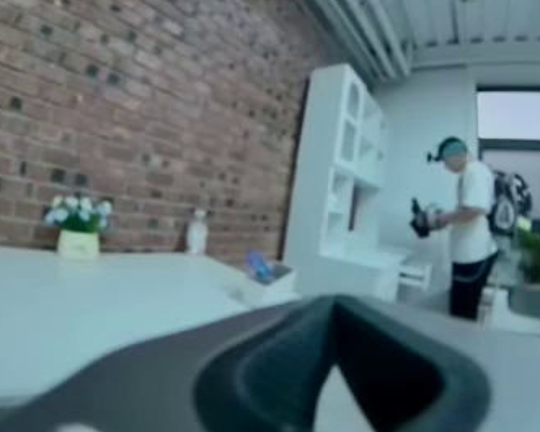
Is the spot at 312,216 nearer to the camera than the spot at 150,150, or the other way round?
The spot at 150,150.

Estimate how far from the lens the spot at 279,56 is. In m, please.
1.250m.

Which one is farther, camera-wise: the spot at 534,101 or the spot at 239,121?
The spot at 534,101.

What distance is the spot at 134,82 from the camera at? In m, please.
0.775m.

distance camera the spot at 159,176
In m, please.
0.928m.

